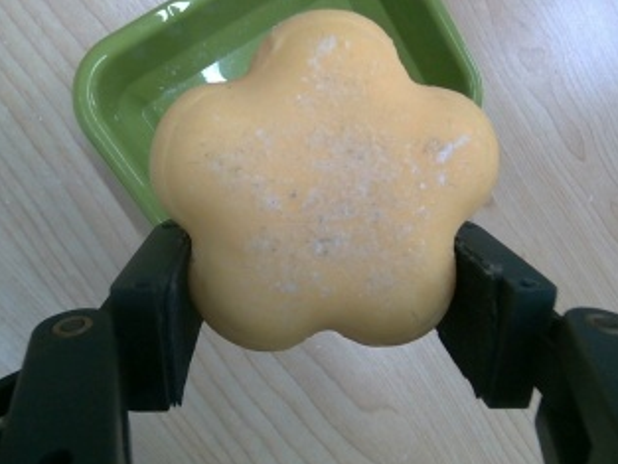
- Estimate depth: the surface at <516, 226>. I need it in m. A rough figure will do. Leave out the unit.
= 0.21
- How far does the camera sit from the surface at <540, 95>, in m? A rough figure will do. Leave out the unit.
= 0.21
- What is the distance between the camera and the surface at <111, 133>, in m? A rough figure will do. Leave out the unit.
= 0.13
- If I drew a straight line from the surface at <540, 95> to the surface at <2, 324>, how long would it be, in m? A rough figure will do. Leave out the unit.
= 0.25
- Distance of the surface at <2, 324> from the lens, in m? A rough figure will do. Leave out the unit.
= 0.15
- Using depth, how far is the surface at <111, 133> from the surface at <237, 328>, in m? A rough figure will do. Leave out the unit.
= 0.08
